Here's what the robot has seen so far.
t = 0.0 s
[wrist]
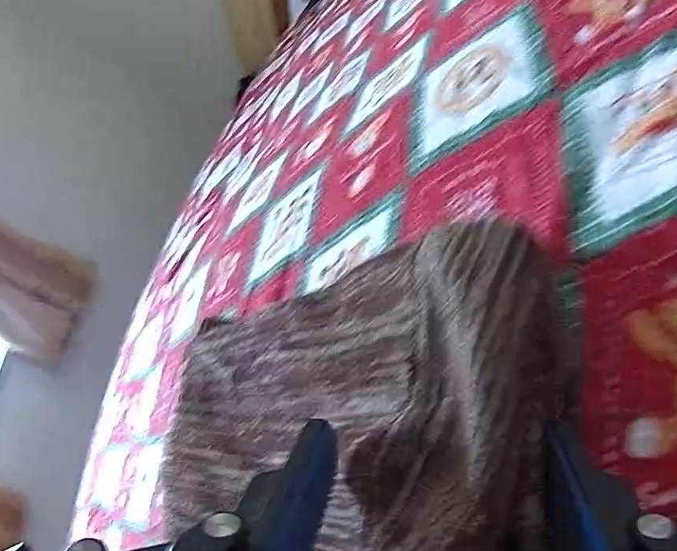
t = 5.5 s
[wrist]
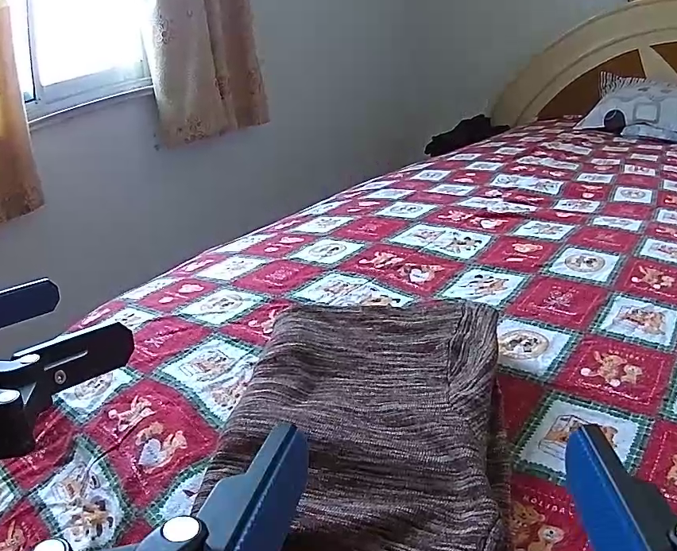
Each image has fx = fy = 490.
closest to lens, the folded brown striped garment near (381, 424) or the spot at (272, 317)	the folded brown striped garment near (381, 424)
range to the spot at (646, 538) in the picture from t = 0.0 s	6 centimeters
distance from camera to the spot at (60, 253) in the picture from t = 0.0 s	158 centimeters
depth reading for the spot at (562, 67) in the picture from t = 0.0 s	19 centimeters
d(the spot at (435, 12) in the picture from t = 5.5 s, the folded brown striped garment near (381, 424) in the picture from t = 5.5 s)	220 centimeters
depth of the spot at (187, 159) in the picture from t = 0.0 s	212 centimeters
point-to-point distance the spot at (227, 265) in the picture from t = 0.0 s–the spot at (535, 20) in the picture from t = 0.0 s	33 centimeters
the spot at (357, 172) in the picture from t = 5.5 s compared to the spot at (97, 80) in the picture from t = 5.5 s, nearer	the spot at (97, 80) in the picture from t = 5.5 s
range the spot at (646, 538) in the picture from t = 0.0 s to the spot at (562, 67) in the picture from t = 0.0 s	20 centimeters
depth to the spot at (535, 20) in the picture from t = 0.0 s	23 centimeters
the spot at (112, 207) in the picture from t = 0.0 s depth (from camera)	182 centimeters
